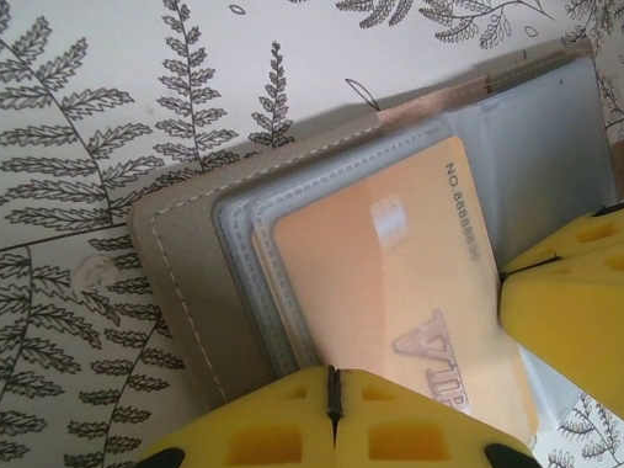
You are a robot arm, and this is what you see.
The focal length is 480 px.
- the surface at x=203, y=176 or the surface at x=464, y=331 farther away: the surface at x=464, y=331
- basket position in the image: no basket in this image
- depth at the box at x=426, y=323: no box visible
